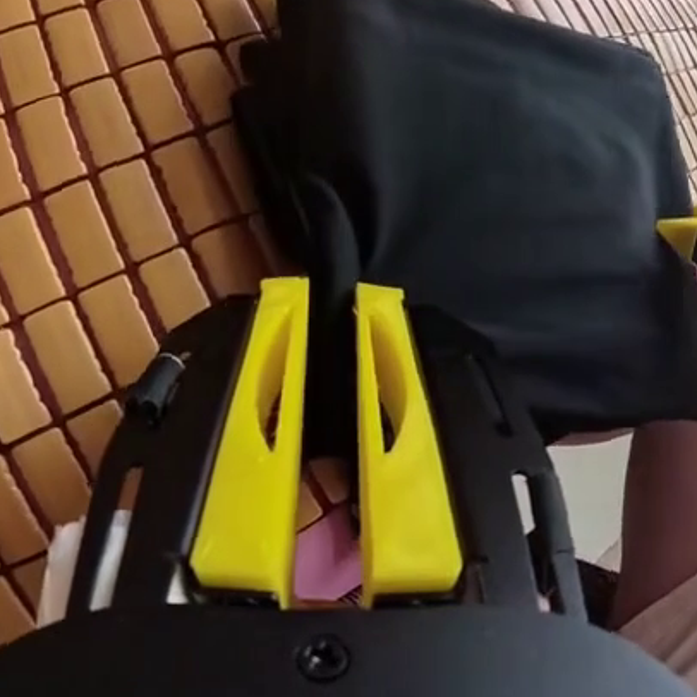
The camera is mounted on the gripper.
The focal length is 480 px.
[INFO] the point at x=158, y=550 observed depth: 6.5 cm
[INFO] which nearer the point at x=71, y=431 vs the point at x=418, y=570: the point at x=418, y=570
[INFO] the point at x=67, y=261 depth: 17.1 cm
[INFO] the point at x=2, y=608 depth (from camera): 15.2 cm
